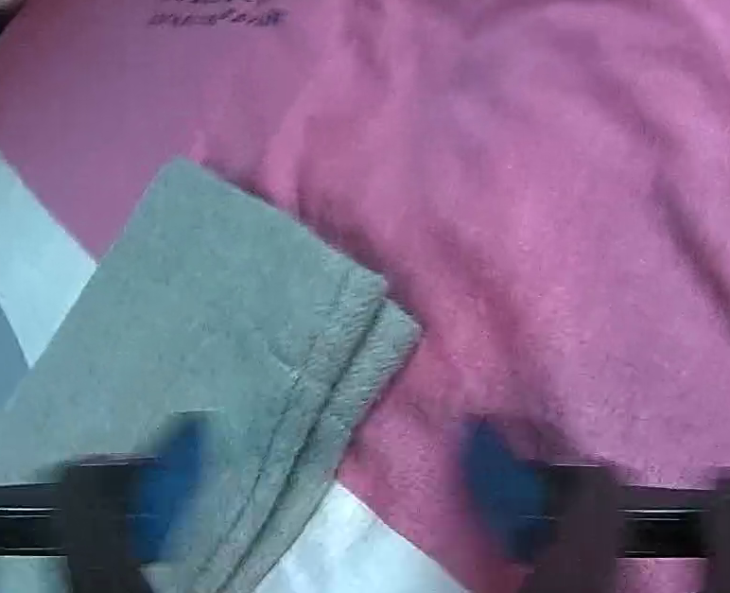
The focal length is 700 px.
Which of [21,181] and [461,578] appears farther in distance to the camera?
[21,181]

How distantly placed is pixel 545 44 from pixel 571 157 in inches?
1.73

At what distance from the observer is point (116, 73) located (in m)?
0.415

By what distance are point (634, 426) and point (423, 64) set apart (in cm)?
14.5

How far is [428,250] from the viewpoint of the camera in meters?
0.199

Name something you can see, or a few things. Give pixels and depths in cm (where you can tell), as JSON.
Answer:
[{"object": "pants", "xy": [234, 296]}, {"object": "sheet", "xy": [669, 135], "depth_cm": 16.2}]

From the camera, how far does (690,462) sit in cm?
13.3

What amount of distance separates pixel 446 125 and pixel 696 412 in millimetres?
118

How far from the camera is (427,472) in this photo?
171 millimetres

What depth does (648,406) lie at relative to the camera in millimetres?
143

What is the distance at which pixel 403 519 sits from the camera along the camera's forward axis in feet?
0.557

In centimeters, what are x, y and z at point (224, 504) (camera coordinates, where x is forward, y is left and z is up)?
(19.2, 3.9, -5.9)

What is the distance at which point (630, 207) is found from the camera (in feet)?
0.537

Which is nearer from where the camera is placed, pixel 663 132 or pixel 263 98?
pixel 663 132

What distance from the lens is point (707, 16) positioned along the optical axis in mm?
166

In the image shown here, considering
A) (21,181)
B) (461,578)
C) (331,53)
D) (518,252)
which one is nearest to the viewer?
(461,578)

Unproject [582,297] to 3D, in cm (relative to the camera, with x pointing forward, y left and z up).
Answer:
(16.3, -5.2, -0.1)
